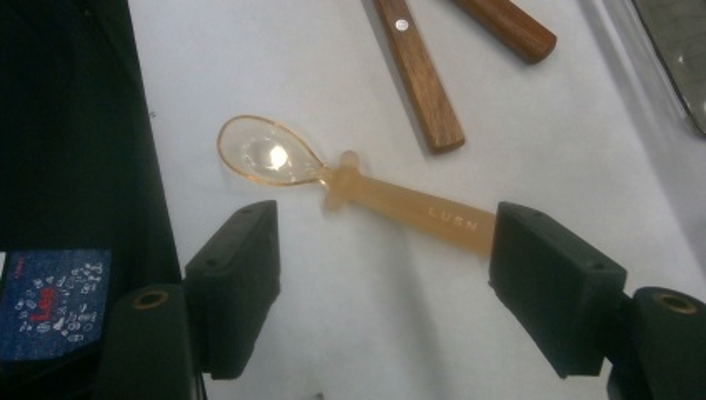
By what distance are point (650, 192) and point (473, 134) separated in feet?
0.28

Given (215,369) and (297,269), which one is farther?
(297,269)

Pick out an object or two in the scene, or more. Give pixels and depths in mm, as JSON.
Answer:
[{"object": "translucent amber plastic spoon", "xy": [358, 184], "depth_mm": 154}]

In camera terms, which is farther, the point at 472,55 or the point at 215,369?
the point at 472,55

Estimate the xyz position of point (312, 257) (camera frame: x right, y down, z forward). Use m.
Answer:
(-0.018, 0.025, 0.159)

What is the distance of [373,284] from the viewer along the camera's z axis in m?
0.16

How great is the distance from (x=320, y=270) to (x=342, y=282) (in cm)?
1.1

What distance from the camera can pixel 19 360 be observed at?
159mm

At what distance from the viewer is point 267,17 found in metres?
0.18

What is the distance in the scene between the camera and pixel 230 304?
0.07 metres

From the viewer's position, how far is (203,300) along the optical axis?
0.07 metres

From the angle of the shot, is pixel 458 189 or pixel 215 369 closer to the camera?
pixel 215 369

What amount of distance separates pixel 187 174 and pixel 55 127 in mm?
85

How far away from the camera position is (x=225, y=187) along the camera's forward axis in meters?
0.16

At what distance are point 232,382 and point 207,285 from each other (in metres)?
0.11

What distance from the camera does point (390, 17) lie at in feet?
0.54

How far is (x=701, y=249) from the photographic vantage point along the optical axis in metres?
0.16

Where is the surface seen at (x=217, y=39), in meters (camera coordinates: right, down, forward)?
(-0.066, -0.079, 0.176)
